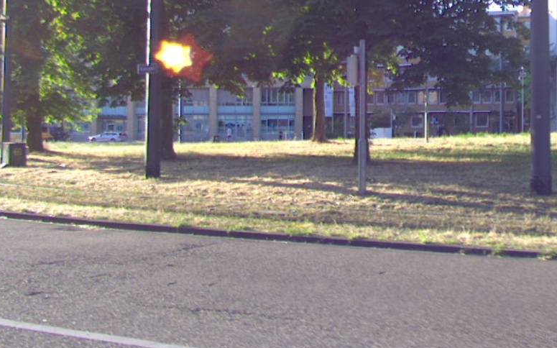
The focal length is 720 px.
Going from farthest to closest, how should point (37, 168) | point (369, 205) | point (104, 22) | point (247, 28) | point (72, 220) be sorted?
point (37, 168)
point (104, 22)
point (247, 28)
point (369, 205)
point (72, 220)

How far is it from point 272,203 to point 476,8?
20.2 ft

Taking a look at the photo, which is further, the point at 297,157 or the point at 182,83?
the point at 297,157

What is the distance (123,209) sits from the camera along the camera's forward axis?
48.1 feet

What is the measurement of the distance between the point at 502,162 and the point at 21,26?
1970 centimetres

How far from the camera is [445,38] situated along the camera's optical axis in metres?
15.7

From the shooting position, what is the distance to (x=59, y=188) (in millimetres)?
21110

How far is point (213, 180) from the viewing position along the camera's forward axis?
18885 millimetres

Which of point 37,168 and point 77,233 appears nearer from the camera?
point 77,233

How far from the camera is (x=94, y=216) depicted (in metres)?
13.6

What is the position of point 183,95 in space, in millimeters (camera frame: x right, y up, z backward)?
(-3073, 2591, -25177)

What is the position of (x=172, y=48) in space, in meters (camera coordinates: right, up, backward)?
(-3.83, 4.57, -27.81)

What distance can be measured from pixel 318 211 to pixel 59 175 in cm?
1253

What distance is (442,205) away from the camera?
43.5 feet

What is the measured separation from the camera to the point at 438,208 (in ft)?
43.4

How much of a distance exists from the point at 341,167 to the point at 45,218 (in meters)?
9.21

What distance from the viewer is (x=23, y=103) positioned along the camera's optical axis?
33.0m

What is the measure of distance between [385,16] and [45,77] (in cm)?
1914

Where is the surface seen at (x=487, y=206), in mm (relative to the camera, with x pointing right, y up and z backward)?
(3818, -618, -12831)

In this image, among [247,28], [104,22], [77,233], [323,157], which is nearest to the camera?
[77,233]

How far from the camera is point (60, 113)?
32411 millimetres

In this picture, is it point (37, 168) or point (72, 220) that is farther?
point (37, 168)

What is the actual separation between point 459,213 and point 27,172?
1655cm
